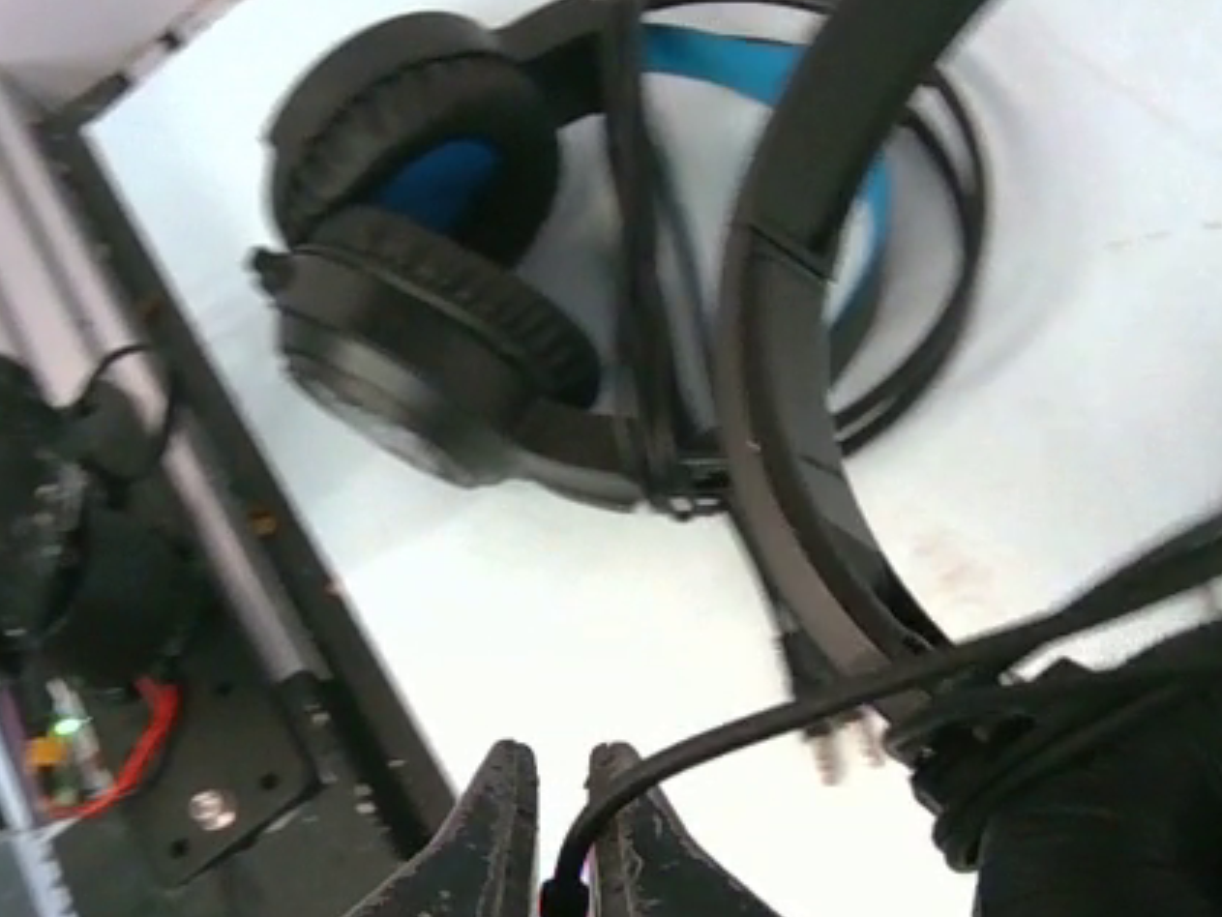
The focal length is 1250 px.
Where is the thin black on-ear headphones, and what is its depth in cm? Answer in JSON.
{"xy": [436, 352], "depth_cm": 35.1}
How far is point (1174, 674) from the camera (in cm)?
12.4
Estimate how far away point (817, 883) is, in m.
0.360
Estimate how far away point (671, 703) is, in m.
0.390
